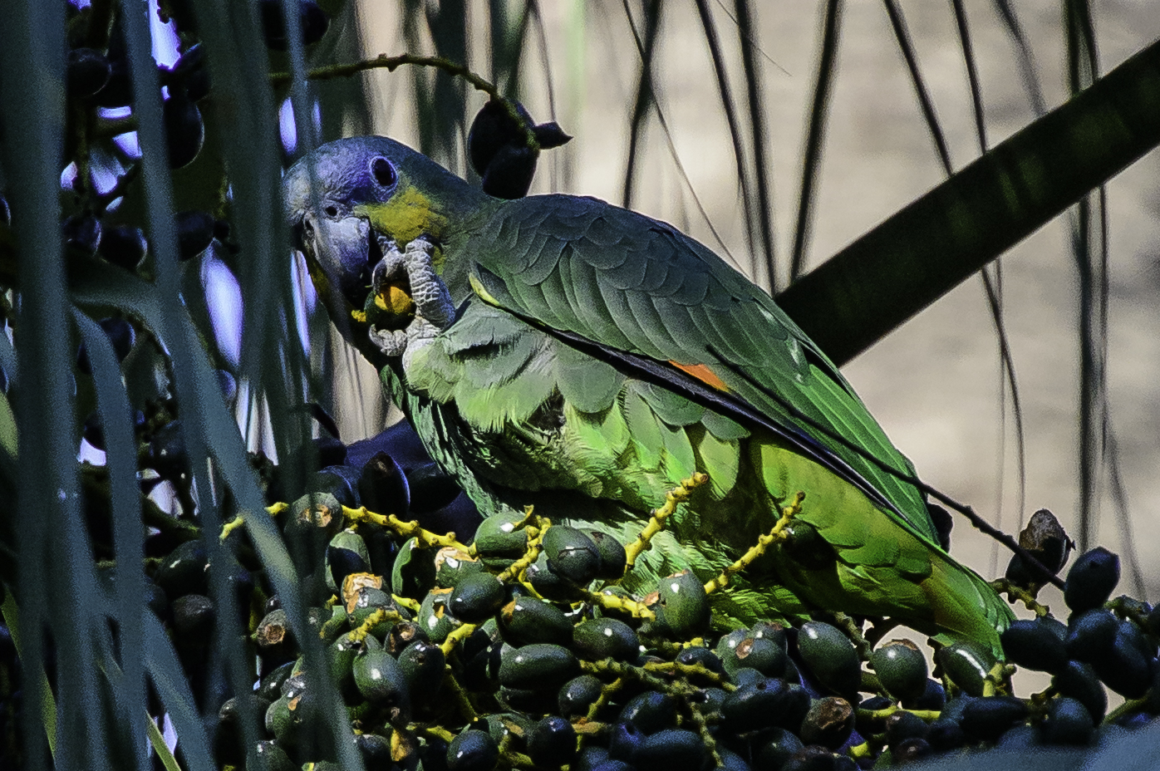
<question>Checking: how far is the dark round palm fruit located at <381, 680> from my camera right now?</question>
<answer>Roughly 27.1 inches from the viewpoint.</answer>
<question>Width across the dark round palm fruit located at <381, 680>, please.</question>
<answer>Roughly 0.7 inches.</answer>
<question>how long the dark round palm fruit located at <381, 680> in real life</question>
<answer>Roughly 1.2 inches.</answer>
